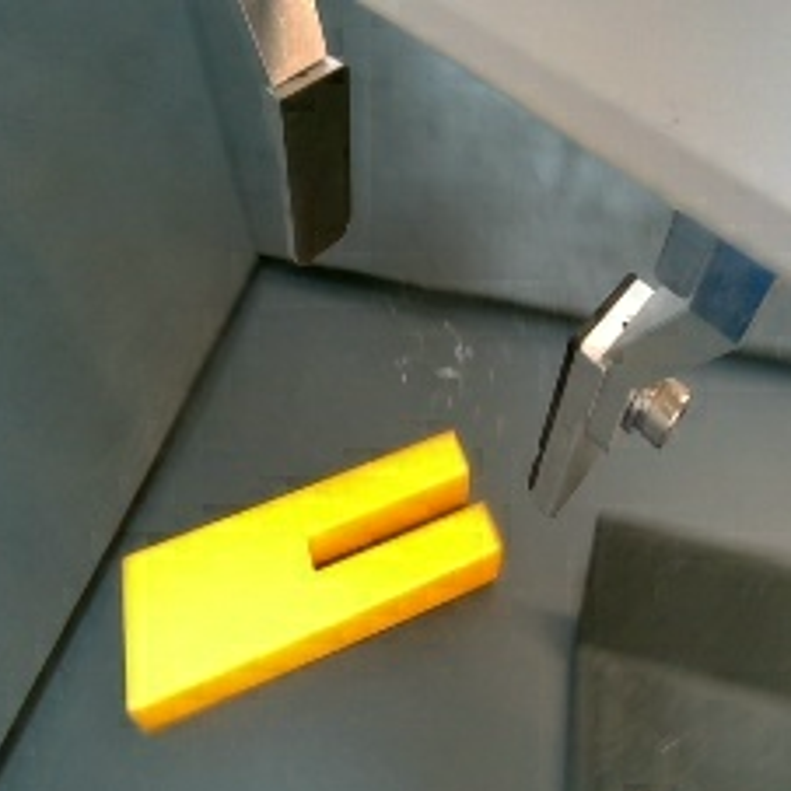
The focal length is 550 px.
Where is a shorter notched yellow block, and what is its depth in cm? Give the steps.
Pixel: (225, 607)
Edges: (128, 648), (463, 505)
Size in the image = √((463 - 128)² + (648 - 505)²) = 364 px
Actual size ≈ 14.8 cm
Distance = focal length × actual size / size in the image = 550 × 14.8 / 364 = 22.4 cm
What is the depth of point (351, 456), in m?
0.276
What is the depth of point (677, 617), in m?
0.209
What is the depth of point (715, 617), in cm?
20.6
